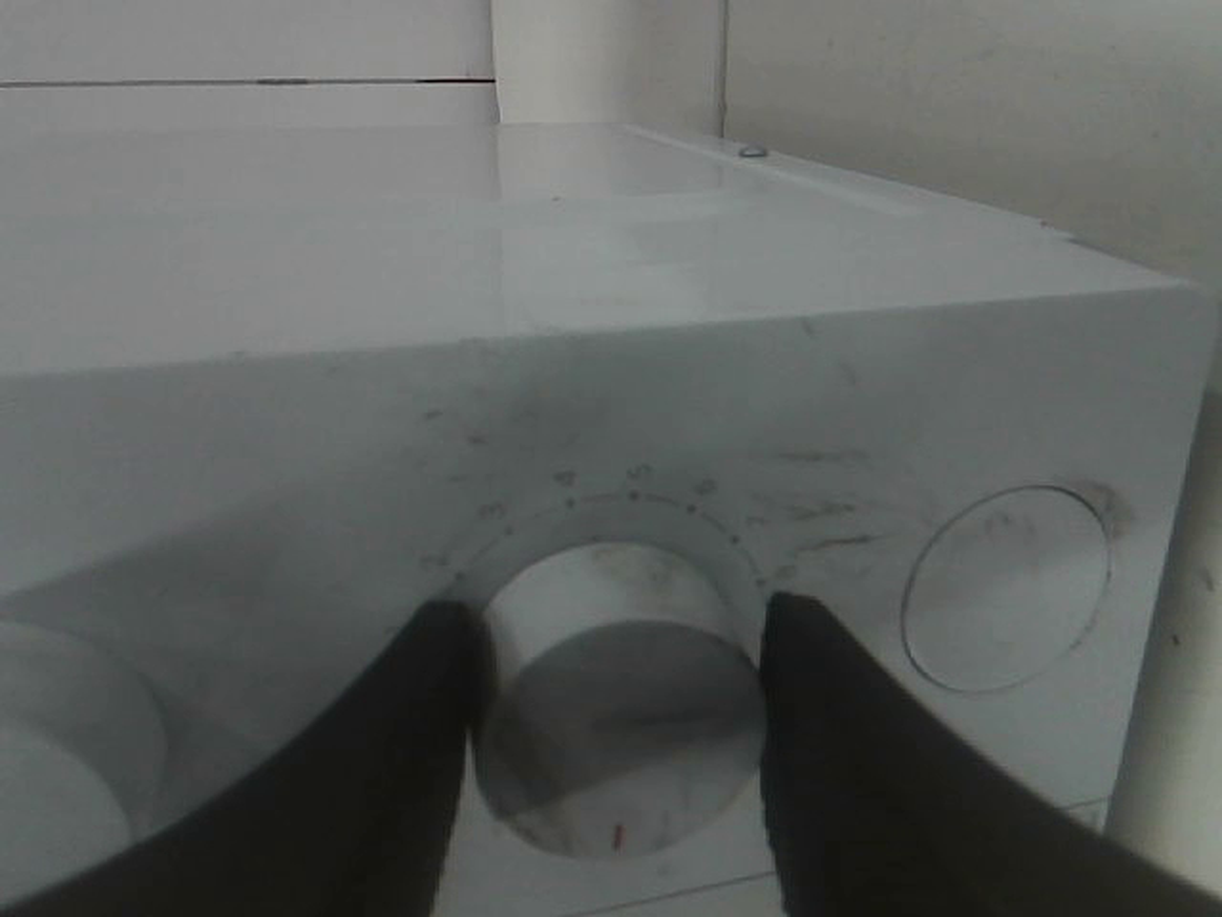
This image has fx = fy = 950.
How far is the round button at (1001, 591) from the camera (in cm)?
14.5
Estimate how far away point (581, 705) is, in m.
0.110
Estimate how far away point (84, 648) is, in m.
0.109
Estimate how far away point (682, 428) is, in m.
0.123
